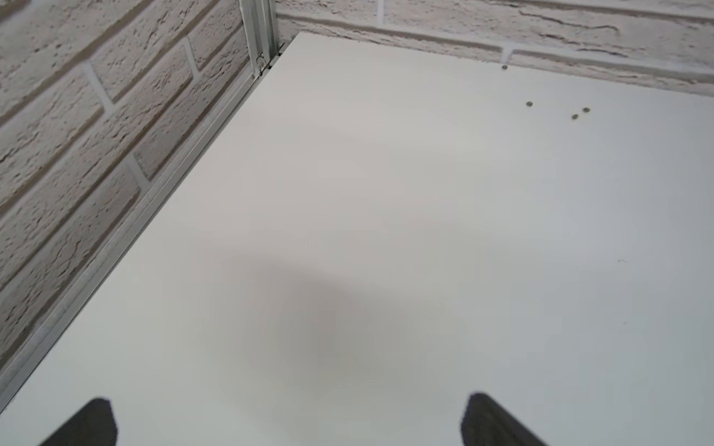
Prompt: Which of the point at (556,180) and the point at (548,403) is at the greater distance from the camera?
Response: The point at (556,180)

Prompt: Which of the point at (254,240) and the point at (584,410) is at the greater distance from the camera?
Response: The point at (254,240)

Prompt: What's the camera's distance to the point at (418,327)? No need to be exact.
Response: 259 mm

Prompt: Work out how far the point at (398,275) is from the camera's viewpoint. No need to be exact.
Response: 278 mm

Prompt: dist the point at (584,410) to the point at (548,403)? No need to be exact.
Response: 18 mm

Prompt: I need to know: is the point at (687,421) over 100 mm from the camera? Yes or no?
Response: Yes

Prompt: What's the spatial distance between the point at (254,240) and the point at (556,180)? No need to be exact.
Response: 252 mm

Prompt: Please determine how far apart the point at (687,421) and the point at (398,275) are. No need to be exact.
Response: 166 mm

